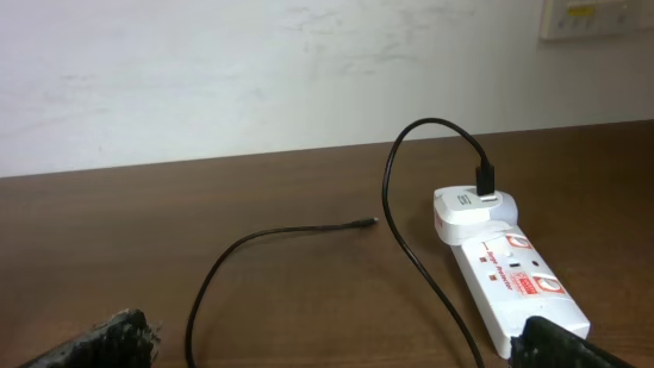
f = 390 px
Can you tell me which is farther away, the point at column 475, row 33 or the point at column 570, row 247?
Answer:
point at column 475, row 33
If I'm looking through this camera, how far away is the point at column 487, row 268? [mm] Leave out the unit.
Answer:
317
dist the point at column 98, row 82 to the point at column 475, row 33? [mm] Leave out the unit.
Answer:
558
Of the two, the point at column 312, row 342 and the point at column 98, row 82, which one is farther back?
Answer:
point at column 98, row 82
